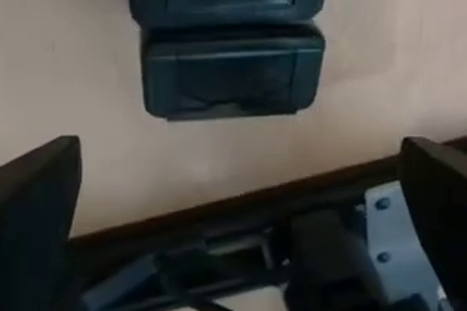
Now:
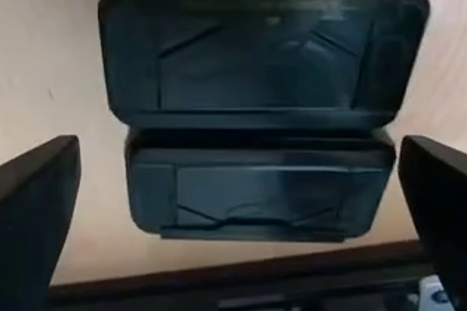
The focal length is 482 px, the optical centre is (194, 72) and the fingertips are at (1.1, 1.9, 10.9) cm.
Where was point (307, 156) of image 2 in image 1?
[266, 42]
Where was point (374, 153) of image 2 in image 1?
[309, 38]
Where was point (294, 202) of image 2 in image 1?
[258, 82]
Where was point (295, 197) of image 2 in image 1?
[259, 78]
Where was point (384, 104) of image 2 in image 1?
[313, 3]
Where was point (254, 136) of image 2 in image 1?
[229, 30]
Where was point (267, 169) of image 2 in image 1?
[239, 55]
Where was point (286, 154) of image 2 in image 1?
[252, 42]
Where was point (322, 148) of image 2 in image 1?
[275, 36]
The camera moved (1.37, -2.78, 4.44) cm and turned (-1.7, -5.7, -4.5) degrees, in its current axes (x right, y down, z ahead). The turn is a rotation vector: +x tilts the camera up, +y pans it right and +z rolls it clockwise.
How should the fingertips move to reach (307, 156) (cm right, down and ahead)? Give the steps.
In image 1: (266, 42)
Lens distortion: small
Corrected for the turn = (266, 42) rotated by (1.7, 5.7, 4.5) degrees = (319, 35)
Disparity in y = 35 - 156 = -121 px
Pixels from centre = 35 - 72 = -37 px
Depth = (focal length × move down - pixels from centre × move ahead) / disparity = (482 × (-2.78) - (-37) × 4.44) / (-121) = (-1339.96 - (-164.28)) / (-121) = -1175.68 / (-121) = 9.7 cm
Right of the camera = (x - centre x) × depth / focal length = (307 - 194) × 9.7 / 482 = 2.3 cm
Down from the camera = (y - centre y) × depth / focal length = (156 - 72) × 9.7 / 482 = 1.7 cm
Offset = (right, down, depth) - fingertips = (2.3, 1.7, 9.7) - (1.1, 1.9, 10.9) = (1.2, -0.2, -1.2) cm
Would closing now pinch that exact spot? yes
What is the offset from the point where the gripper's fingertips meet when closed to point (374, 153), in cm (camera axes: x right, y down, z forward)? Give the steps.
In image 1: (309, 38)
Lens distortion: small
Corrected for the turn = (309, 38) rotated by (1.7, 5.7, 4.5) degrees = (364, 34)
Disparity in y = 34 - 153 = -119 px
Pixels from centre = 34 - 72 = -38 px
Depth = (focal length × move down - pixels from centre × move ahead) / disparity = (482 × (-2.78) - (-38) × 4.44) / (-119) = (-1339.96 - (-168.72)) / (-119) = -1171.24 / (-119) = 9.8 cm
Right of the camera = (x - centre x) × depth / focal length = (374 - 194) × 9.8 / 482 = 3.7 cm
Down from the camera = (y - centre y) × depth / focal length = (153 - 72) × 9.8 / 482 = 1.6 cm
Offset = (right, down, depth) - fingertips = (3.7, 1.6, 9.8) - (1.1, 1.9, 10.9) = (2.6, -0.3, -1.1) cm
Would closing now pinch that exact spot? maybe
